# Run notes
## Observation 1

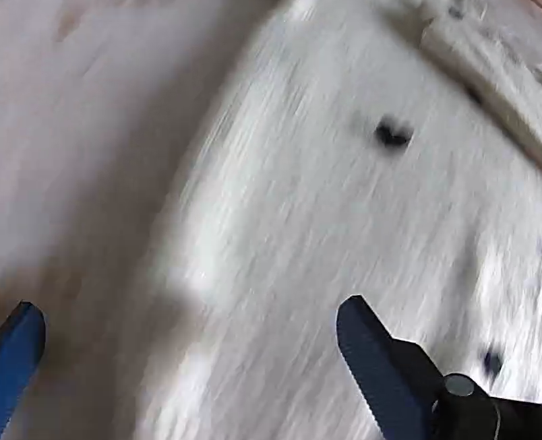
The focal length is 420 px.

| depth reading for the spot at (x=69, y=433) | 9.8 cm |
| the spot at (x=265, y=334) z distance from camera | 13.7 cm |
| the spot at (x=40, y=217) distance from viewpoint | 11.9 cm |
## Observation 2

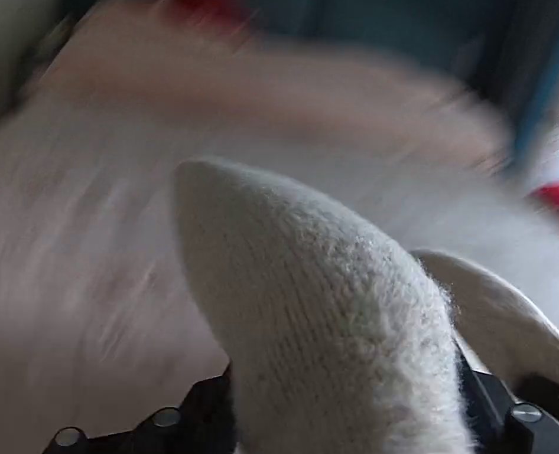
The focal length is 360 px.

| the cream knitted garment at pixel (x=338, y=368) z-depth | 7.3 cm |
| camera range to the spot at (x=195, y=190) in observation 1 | 13.6 cm |
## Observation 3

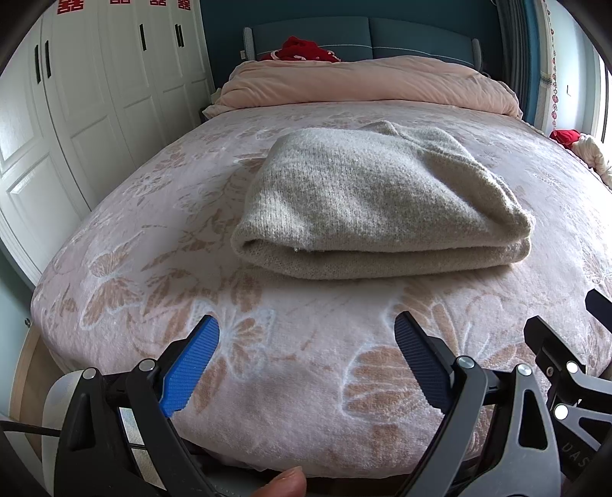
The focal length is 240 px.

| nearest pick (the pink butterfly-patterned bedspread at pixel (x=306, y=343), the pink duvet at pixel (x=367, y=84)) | the pink butterfly-patterned bedspread |
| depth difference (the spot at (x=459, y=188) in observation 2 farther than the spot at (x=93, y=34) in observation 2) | 20.2 cm |
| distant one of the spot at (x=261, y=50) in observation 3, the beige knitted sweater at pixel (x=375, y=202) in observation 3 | the spot at (x=261, y=50) in observation 3 |
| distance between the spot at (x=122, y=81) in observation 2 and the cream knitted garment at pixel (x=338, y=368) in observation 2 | 88.5 cm |
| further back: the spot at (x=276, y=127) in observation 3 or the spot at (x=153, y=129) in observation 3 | the spot at (x=153, y=129) in observation 3 |
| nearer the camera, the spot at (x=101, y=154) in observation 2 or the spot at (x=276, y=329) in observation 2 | the spot at (x=276, y=329) in observation 2 |
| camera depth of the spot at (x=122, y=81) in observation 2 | 76.7 cm |
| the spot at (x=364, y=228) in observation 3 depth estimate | 14.4 cm |
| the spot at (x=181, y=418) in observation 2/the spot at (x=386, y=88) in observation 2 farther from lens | the spot at (x=386, y=88) in observation 2 |
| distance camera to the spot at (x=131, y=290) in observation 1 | 12.2 cm |
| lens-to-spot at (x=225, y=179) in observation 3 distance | 31.3 cm |
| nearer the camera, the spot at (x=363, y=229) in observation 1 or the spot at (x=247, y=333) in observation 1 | the spot at (x=247, y=333) in observation 1 |
